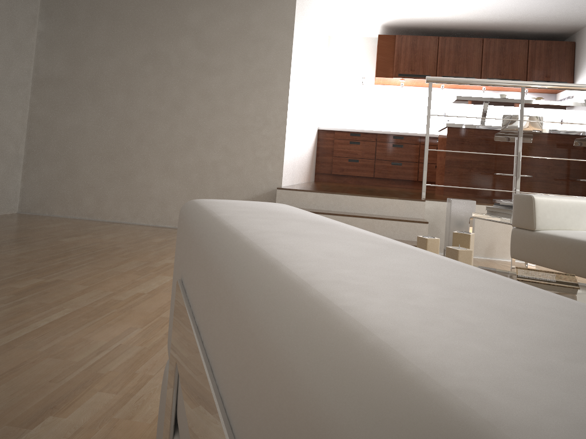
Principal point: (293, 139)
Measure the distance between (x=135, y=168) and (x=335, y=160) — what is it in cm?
341

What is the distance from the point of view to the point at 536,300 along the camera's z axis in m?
0.22

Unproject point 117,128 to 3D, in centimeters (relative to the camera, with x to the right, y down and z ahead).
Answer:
(-163, -10, 465)

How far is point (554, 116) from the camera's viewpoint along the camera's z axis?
754 cm

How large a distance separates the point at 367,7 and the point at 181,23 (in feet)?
9.42

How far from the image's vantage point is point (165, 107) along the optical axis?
15.1 ft

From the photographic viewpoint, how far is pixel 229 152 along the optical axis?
4.49 metres

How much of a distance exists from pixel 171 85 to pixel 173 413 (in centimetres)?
433

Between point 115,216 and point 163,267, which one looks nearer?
point 163,267

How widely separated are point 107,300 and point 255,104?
102 inches

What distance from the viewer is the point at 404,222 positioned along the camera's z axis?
148 inches

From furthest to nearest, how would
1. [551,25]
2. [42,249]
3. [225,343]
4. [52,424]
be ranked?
[551,25] > [42,249] > [52,424] > [225,343]

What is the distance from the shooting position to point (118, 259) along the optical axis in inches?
118

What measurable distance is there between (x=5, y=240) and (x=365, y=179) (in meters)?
4.94

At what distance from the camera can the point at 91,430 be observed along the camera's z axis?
114 centimetres

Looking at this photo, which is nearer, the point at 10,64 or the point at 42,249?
the point at 42,249

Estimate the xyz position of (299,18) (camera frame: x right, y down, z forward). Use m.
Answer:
(0.06, -1.15, 4.77)

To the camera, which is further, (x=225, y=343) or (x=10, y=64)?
(x=10, y=64)

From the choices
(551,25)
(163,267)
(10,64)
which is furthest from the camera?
(551,25)

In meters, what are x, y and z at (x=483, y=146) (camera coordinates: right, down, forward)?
(2.06, 0.08, 5.42)

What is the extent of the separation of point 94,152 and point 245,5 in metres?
1.96

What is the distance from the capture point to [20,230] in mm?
3750

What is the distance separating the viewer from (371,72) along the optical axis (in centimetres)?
797
